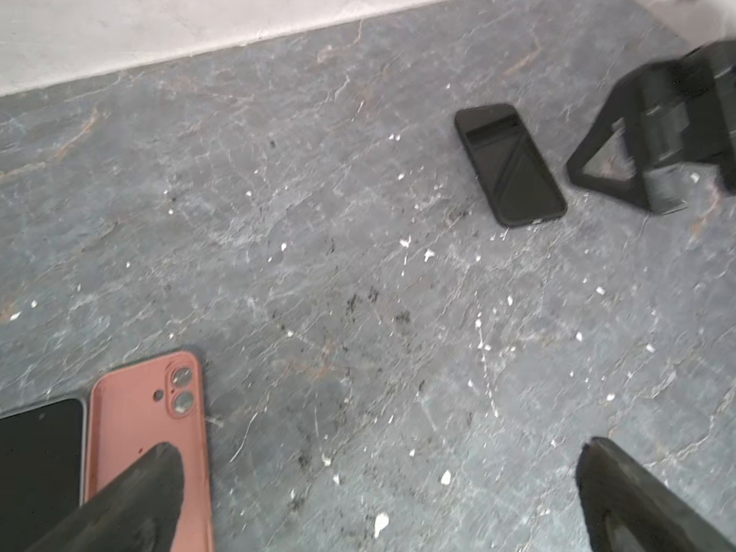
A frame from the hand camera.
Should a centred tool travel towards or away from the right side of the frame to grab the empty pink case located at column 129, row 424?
Away from
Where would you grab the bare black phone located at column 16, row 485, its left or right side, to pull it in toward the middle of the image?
Right
